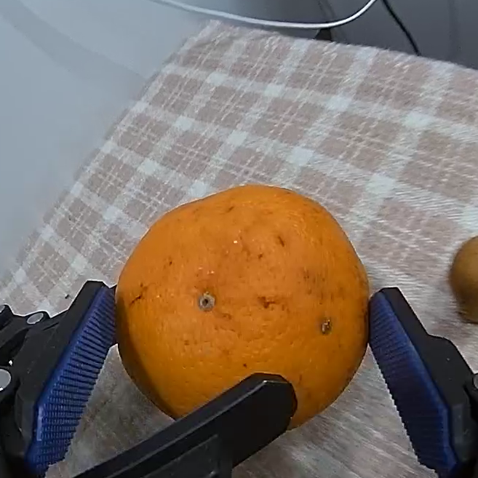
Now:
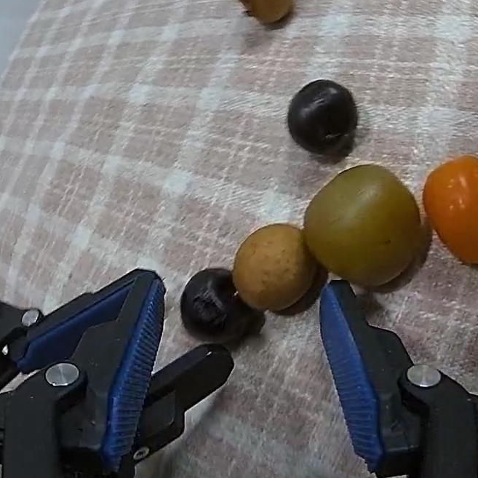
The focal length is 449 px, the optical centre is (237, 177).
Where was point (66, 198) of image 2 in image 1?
hidden
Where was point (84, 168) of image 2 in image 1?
hidden
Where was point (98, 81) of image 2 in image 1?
hidden
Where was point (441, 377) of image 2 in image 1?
on the gripper
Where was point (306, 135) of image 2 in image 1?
out of view
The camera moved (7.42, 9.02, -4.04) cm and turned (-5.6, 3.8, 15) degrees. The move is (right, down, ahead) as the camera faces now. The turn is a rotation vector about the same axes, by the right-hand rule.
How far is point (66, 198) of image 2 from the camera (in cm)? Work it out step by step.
Match in image 1: hidden, so can't triangulate
Depth ≈ 22.8 cm
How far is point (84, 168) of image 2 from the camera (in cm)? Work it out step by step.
Match in image 1: hidden, so can't triangulate
Depth ≈ 22.8 cm
